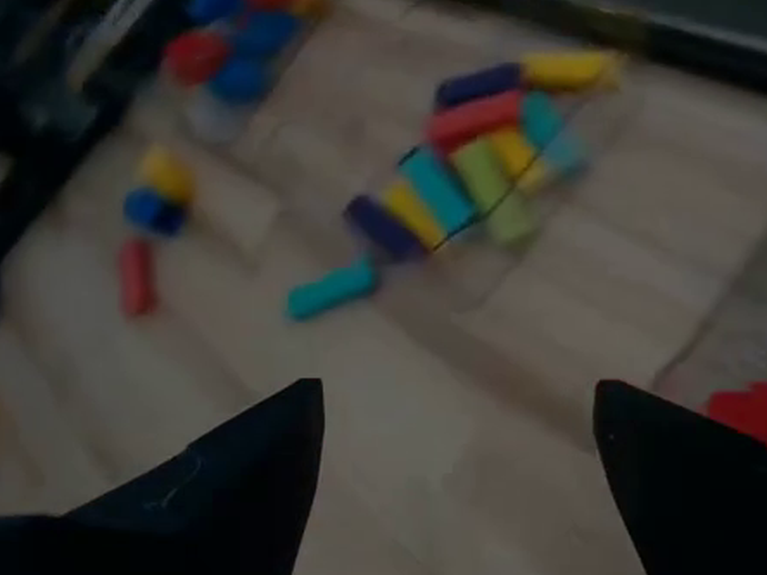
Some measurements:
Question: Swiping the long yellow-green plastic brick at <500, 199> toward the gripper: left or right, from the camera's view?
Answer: left

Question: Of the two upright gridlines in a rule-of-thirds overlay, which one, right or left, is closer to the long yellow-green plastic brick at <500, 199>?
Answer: right

